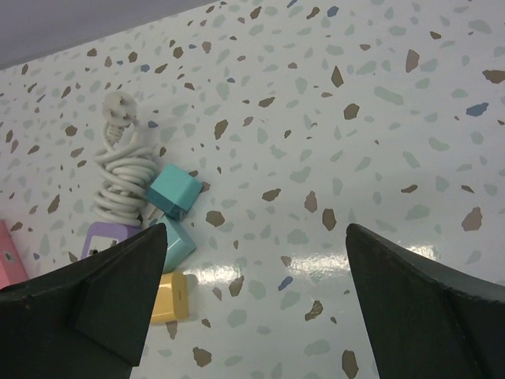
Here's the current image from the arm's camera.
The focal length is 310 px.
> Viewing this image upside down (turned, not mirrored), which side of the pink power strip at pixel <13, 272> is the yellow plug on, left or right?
left
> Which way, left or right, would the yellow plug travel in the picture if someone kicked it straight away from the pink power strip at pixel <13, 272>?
right
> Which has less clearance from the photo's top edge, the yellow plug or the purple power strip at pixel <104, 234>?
the purple power strip
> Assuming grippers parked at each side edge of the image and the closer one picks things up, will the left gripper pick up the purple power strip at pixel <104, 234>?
yes
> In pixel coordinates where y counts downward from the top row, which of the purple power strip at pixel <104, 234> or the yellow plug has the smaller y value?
the purple power strip
